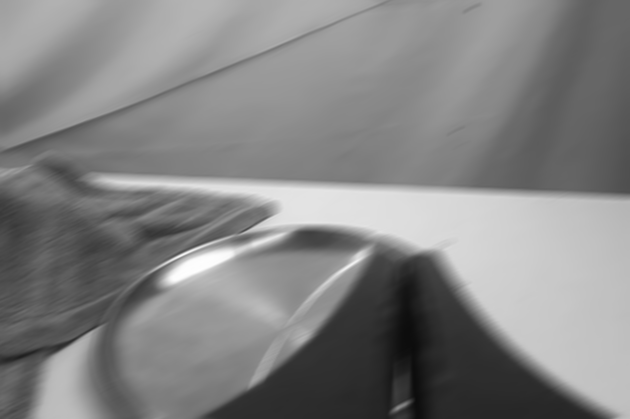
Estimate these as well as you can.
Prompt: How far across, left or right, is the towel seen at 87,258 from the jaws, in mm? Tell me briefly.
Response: It comes to 241 mm left.

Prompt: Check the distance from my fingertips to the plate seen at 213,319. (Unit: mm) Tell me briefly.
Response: Approximately 392 mm.

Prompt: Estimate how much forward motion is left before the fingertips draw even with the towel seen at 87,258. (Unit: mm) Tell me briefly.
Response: Approximately 329 mm.

